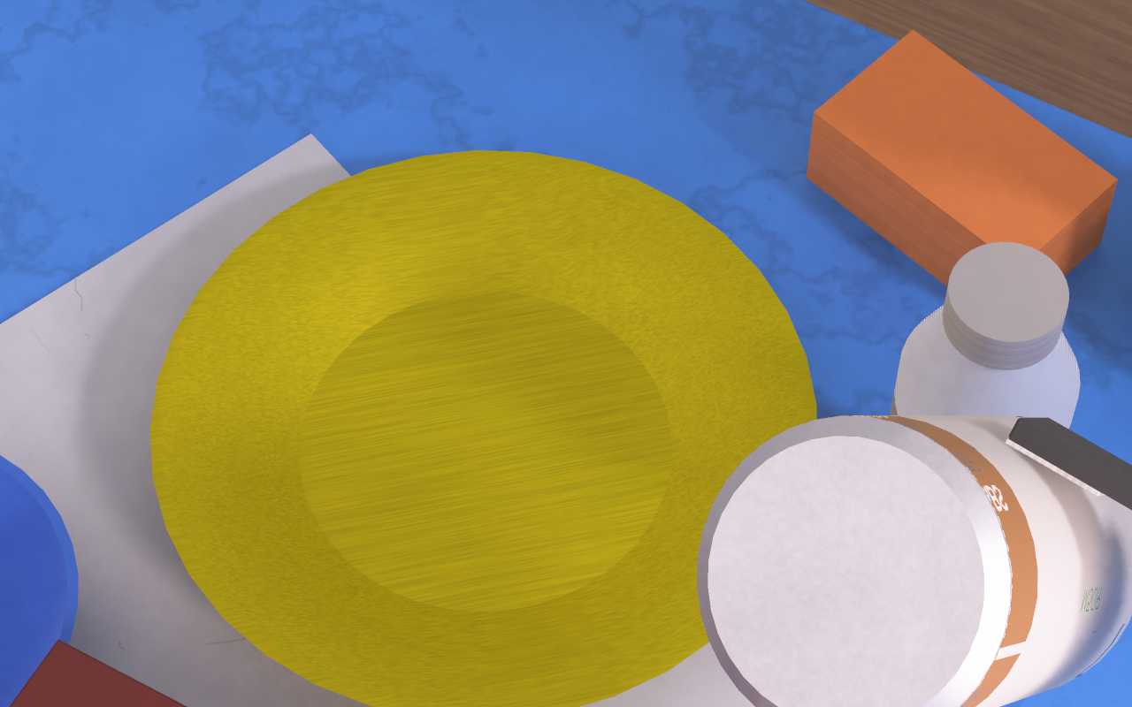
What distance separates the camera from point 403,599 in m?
0.795

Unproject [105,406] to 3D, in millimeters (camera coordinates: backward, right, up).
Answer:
(-835, -135, -16)

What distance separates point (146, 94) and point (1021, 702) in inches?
13.17

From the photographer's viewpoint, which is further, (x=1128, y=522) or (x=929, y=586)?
(x=1128, y=522)

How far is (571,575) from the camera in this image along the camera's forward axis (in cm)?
80.0

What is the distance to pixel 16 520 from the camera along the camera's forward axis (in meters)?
0.792

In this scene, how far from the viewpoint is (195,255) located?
0.864 metres

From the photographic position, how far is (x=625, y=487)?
815 millimetres

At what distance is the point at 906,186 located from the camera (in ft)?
2.753

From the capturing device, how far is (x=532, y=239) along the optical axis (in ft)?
2.802

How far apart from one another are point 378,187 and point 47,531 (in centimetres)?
15.0

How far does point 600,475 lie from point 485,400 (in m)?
0.042

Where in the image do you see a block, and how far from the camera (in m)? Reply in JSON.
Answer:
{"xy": [952, 164], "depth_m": 0.841}

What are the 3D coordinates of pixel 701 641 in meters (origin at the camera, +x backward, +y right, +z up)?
(-0.771, 0.037, -0.078)

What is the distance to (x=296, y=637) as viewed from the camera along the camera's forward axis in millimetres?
775

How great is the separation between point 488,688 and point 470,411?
0.097m

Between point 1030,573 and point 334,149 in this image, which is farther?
point 334,149

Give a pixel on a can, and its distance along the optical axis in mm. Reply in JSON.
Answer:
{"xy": [908, 567], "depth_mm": 559}
